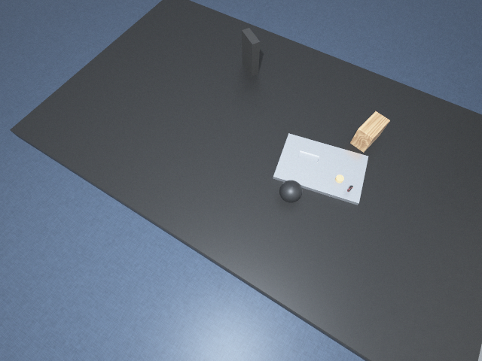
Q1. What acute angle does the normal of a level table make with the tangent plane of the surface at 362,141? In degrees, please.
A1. 0

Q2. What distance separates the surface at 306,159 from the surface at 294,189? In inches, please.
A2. 4

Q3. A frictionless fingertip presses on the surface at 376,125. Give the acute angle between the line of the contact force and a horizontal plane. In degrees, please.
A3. 90

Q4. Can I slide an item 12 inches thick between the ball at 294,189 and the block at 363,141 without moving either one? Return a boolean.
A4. false

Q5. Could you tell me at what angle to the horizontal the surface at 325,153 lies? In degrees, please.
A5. 0

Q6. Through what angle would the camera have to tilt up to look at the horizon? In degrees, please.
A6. 63

